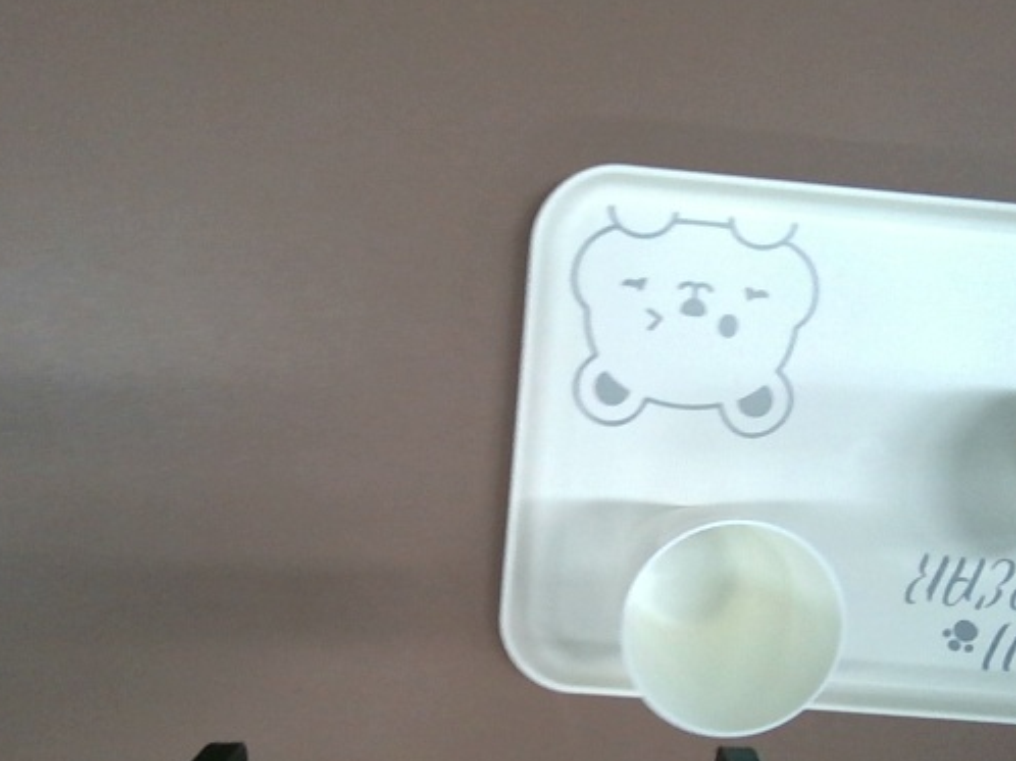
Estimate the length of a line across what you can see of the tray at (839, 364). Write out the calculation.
Real span ≈ 22.2 cm
Edge pixels: (834, 709), (870, 192)
Span in the image = √((870 - 834)² + (709 - 192)²) = 518 px
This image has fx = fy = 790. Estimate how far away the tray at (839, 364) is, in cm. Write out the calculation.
Distance = focal length · real span / span in the image = 790 · 22.2 / 518 = 33.9 cm
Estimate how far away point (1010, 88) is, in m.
0.323
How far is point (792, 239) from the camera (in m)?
0.329
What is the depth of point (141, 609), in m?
0.352
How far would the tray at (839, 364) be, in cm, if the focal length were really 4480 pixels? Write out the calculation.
Distance = focal length · real span / span in the image = 4480 · 22.2 / 518 = 192.0 cm
